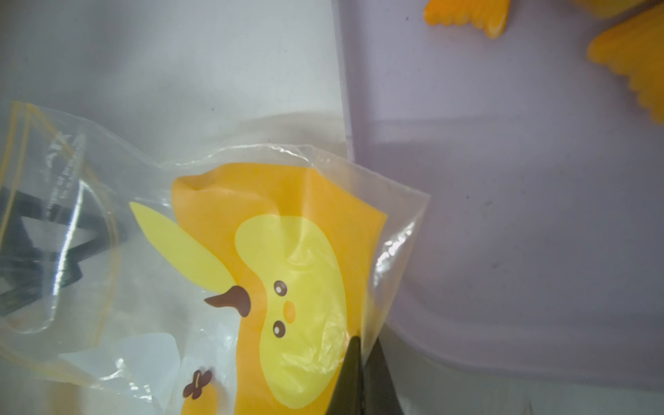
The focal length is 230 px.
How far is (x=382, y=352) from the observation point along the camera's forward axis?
0.083 meters

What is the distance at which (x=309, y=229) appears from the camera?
9.8 centimetres

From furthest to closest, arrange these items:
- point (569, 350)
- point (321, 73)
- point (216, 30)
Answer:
point (216, 30), point (321, 73), point (569, 350)

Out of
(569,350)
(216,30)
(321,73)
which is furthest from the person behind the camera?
(216,30)

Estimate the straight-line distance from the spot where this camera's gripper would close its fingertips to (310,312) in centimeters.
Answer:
2.2

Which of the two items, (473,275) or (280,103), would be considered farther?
(280,103)

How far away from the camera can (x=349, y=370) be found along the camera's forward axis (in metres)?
0.074

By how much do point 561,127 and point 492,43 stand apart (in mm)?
35

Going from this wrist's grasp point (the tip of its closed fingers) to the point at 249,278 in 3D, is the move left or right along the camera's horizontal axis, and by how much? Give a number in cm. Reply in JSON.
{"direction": "left", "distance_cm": 4.9}

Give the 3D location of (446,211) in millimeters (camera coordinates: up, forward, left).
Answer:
(1, 85, -38)

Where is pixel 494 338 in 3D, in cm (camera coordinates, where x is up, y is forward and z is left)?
(-3.9, 7.8, -5.1)

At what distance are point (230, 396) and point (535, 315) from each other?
13.6 centimetres

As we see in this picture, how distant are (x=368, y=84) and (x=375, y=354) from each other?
0.099m

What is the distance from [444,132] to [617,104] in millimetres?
46

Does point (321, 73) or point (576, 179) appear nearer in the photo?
point (576, 179)

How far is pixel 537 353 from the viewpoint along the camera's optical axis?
0.239ft

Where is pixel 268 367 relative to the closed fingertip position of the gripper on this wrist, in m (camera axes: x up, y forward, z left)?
(-0.014, 0.010, 0.038)

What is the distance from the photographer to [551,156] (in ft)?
0.241

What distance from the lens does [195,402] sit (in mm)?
125

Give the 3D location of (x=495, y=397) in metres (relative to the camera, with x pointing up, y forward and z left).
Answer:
(-0.057, 0.077, -0.051)

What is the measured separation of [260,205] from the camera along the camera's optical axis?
10.5 centimetres

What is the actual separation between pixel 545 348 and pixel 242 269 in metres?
0.119

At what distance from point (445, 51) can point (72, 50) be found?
0.333 m

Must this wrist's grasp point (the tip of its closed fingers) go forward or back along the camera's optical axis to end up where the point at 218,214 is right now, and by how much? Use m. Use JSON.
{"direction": "forward", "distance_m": 0.020}

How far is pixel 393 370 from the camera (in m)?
0.089

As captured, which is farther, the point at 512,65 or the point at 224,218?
the point at 224,218

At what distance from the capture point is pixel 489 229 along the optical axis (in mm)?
79
